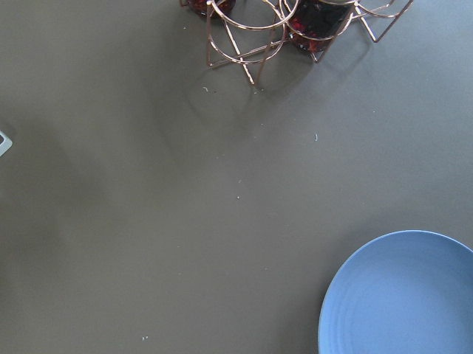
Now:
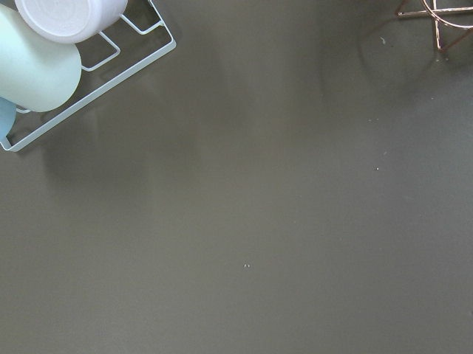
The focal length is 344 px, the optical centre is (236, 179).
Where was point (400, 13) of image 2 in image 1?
[211, 64]
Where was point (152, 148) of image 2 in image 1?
[10, 250]
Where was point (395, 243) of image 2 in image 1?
[278, 258]
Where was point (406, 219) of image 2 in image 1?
[278, 233]
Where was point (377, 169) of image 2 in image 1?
[238, 197]
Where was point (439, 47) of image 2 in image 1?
[252, 82]
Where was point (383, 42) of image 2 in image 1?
[207, 90]
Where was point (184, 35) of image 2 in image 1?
[18, 131]
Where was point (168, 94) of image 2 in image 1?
[15, 190]
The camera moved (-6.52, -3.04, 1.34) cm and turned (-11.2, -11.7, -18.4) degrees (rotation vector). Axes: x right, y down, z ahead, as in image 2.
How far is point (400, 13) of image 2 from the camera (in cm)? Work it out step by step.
Match in image 1: (211, 64)
Lens distortion: small
Without the rotation = (211, 64) rotated by (11.2, 11.7, 18.4) degrees = (335, -9)
Parallax in x = 335 − 400 = -65 px
Pixels from centre = 335 − 236 = 99 px
Depth = (focal length × move right − pixels from centre × move ahead) ÷ parallax = (344 × (-6.52) − 99 × 1.34) ÷ (-65) = (-2242.88 − 132.66) ÷ (-65) = -2375.54 ÷ (-65) = 36.5 cm
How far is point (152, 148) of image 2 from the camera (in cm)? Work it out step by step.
Match in image 1: (10, 250)
Lens distortion: small
Without the rotation = (10, 250) rotated by (11.2, 11.7, 18.4) degrees = (100, 123)
Parallax in x = 100 − 152 = -52 px
Pixels from centre = 100 − 236 = -136 px
Depth = (focal length × move right − pixels from centre × move ahead) ÷ parallax = (344 × (-6.52) − (-136) × 1.34) ÷ (-52) = (-2242.88 − (-182.24)) ÷ (-52) = -2060.64 ÷ (-52) = 39.6 cm
